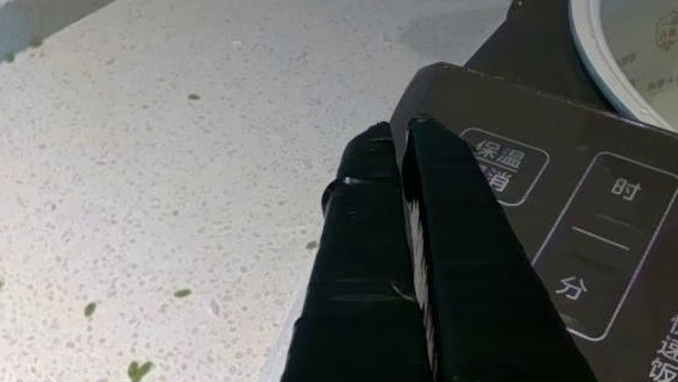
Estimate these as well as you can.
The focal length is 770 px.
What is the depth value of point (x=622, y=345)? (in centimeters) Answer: Approximately 14.2 centimeters
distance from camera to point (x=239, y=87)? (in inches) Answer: Approximately 20.4 inches
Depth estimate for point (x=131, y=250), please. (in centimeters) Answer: Approximately 41.5 centimeters
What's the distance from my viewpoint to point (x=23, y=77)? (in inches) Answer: Approximately 20.9 inches
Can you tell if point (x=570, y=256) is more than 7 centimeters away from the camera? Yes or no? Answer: Yes
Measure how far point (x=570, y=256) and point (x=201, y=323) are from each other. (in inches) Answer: Approximately 10.1 inches
